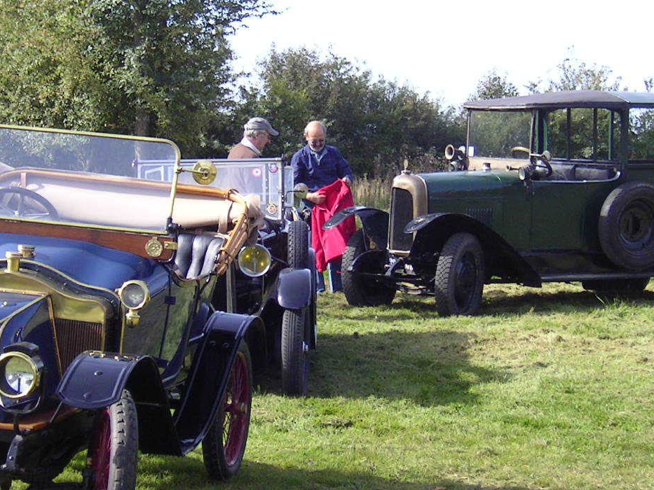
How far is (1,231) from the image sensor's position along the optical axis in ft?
16.6

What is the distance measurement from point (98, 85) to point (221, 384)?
11.4m

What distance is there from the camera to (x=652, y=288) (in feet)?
43.8

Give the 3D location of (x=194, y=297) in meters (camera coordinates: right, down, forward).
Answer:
(-0.66, 0.26, 5.52)

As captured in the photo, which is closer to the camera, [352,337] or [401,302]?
[352,337]

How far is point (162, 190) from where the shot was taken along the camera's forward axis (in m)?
5.41

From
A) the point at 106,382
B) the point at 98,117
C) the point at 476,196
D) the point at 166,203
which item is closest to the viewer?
the point at 106,382

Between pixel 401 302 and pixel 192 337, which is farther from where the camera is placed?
pixel 401 302

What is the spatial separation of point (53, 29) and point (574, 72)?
36.4ft

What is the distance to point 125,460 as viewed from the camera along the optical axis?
4.08 m

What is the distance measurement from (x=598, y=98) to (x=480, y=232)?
2.10 m

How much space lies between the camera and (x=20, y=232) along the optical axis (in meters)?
5.05

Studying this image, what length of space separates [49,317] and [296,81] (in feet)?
63.8

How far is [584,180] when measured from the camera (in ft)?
38.4

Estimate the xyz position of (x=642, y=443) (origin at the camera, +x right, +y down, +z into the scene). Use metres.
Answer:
(1.84, 1.16, 6.52)

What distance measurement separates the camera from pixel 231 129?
20474 millimetres

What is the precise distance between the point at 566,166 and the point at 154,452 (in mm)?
8101

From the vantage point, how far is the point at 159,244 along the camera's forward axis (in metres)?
5.03

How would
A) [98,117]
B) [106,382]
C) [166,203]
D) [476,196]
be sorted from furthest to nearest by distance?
[98,117] → [476,196] → [166,203] → [106,382]

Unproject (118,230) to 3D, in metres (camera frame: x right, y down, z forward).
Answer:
(-0.96, -0.07, 5.07)

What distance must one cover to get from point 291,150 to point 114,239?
16649 millimetres

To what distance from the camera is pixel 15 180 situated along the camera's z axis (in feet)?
17.6

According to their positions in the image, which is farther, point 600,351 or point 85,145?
point 600,351
